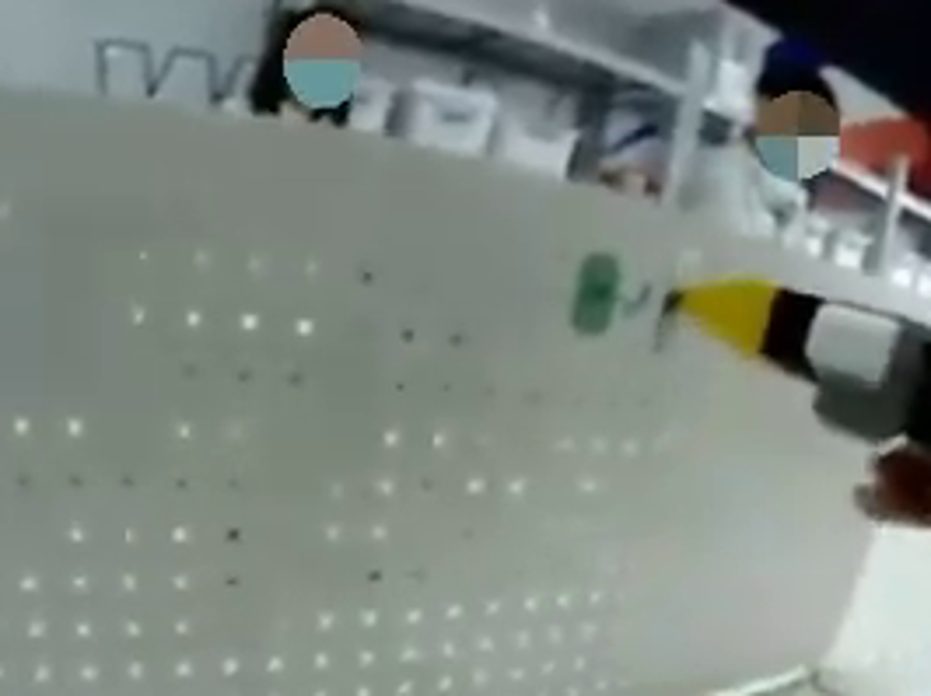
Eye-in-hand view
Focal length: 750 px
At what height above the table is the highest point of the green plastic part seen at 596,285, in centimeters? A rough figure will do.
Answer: 33 centimeters
